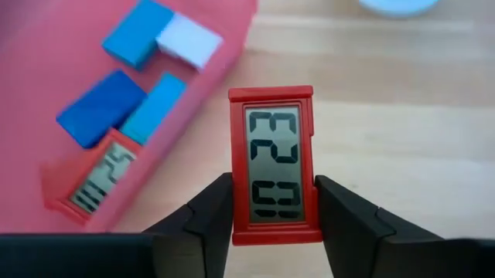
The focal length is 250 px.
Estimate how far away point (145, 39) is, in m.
0.216
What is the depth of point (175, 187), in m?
0.200
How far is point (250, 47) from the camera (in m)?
0.240
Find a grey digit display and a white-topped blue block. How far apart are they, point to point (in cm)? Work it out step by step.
Grey digit display: pixel (272, 123), depth ≈ 10.0 cm
White-topped blue block: pixel (188, 41), depth ≈ 21.7 cm
Offset in the image plane ≈ 10.2 cm
Depth offset = 21.7 − 10.0 = 11.7 cm
Straight-line distance = √(offset in the image plane² + depth offset²) = √(10.2² + 11.7²) = 15.5 cm
